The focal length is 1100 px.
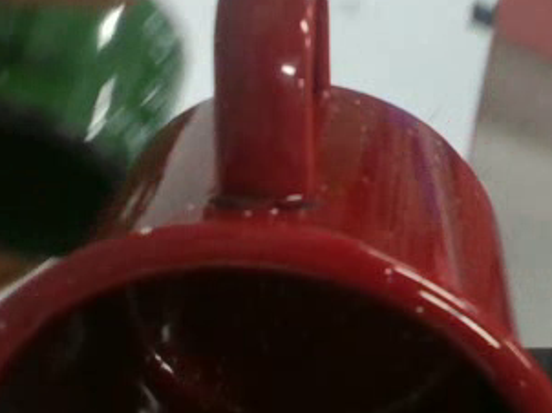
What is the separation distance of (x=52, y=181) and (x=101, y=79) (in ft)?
0.210

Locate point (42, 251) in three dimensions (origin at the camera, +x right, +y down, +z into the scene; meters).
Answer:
(-0.082, 0.016, 0.398)

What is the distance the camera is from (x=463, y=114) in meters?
0.542

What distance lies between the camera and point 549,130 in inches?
49.54

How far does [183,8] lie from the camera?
1.704 ft

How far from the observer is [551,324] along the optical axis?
3.831 ft

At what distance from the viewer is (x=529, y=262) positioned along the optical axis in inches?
46.75

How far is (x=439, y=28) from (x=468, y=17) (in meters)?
0.020

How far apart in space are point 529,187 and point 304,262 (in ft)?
3.723

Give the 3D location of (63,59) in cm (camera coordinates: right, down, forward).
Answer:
(-6.4, -4.5, 34.1)

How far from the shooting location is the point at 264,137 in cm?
13.1

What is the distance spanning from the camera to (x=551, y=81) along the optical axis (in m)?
1.286

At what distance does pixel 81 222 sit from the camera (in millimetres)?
394

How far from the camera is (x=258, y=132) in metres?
0.131

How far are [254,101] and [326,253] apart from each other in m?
0.021

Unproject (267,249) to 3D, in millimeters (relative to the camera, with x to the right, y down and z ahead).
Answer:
(-1, 5, 123)
